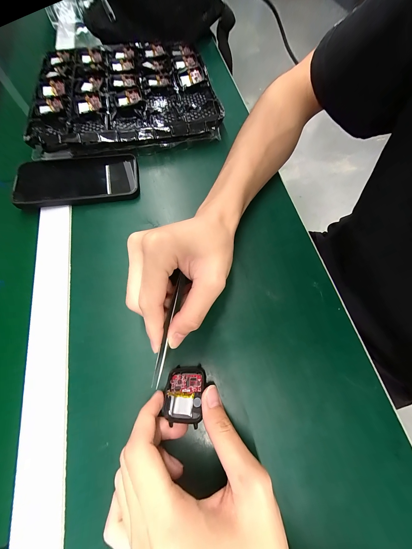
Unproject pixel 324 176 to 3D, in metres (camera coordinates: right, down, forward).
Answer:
(0.731, -0.603, 1.319)

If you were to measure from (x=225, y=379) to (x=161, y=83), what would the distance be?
46.1cm

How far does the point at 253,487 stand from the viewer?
0.123 m

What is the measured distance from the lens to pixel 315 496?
0.510 feet

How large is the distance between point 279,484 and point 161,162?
16.11 inches

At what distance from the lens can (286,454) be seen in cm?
16.5

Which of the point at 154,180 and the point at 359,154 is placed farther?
the point at 359,154

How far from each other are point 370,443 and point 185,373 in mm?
174

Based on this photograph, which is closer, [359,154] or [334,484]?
[334,484]

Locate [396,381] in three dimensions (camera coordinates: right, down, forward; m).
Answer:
(0.303, 0.173, 0.321)

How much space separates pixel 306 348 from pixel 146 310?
0.162 metres

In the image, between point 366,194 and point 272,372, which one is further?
point 366,194

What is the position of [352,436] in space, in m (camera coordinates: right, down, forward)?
(0.128, 0.144, 0.173)

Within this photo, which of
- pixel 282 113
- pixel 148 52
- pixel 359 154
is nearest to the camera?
pixel 282 113

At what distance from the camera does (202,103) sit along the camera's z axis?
0.338m

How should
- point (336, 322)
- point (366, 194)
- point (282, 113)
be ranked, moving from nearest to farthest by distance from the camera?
point (336, 322)
point (282, 113)
point (366, 194)

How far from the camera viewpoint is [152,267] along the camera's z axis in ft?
0.497

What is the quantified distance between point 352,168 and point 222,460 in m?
1.689

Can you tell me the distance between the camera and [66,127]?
0.306 meters

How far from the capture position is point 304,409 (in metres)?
0.179

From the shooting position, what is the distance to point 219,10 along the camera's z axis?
43.2 cm

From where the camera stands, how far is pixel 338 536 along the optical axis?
14.6 centimetres

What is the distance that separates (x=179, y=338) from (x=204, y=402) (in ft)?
0.183
